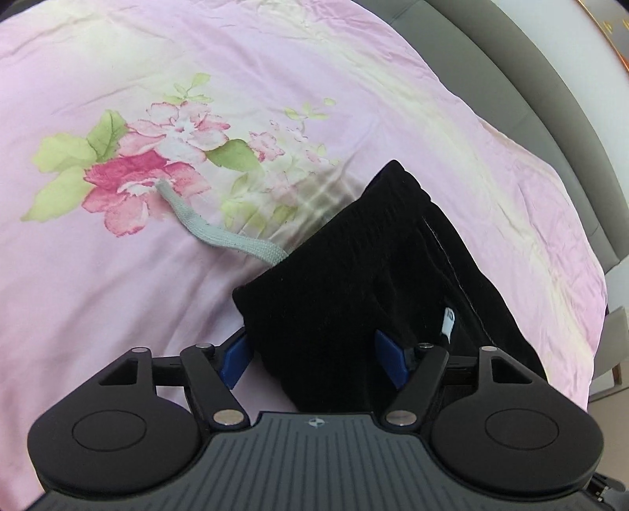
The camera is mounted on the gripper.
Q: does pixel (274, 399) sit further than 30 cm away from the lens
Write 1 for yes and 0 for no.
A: 0
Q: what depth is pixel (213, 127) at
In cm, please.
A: around 21 cm
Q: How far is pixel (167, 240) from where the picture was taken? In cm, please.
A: around 16 cm
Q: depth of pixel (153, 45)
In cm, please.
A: around 21 cm
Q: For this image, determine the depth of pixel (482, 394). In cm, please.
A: around 6 cm
